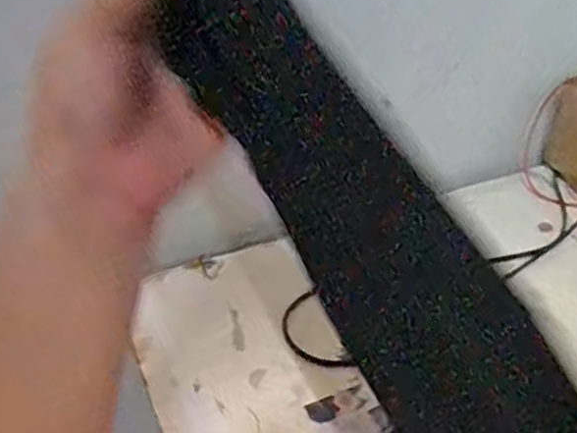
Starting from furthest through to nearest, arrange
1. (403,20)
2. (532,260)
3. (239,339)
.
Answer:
(532,260)
(239,339)
(403,20)

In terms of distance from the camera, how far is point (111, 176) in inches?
11.99

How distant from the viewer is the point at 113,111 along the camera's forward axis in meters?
0.271

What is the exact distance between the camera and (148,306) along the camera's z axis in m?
0.509

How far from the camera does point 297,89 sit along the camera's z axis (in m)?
0.316

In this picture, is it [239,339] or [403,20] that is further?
[239,339]

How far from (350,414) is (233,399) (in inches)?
2.88

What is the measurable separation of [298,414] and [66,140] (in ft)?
0.802

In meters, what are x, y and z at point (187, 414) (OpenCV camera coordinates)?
(-0.061, 0.120, 0.451)

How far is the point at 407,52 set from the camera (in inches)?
18.52

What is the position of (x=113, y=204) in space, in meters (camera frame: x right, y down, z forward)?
(-0.072, -0.004, 0.320)

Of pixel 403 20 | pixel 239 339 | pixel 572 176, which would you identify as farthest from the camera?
pixel 572 176

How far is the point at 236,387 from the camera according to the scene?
46.2 cm

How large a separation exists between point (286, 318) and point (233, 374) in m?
0.058

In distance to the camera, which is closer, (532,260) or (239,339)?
(239,339)

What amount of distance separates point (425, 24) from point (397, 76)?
0.123 feet

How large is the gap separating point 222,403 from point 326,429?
66 mm

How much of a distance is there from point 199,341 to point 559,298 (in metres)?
0.248

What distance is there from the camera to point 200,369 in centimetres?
47.2

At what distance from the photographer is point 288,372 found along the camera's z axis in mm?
470

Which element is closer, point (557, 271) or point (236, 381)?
point (236, 381)

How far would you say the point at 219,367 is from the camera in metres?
0.472

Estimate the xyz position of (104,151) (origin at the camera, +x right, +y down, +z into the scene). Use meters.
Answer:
(-0.068, -0.024, 0.289)
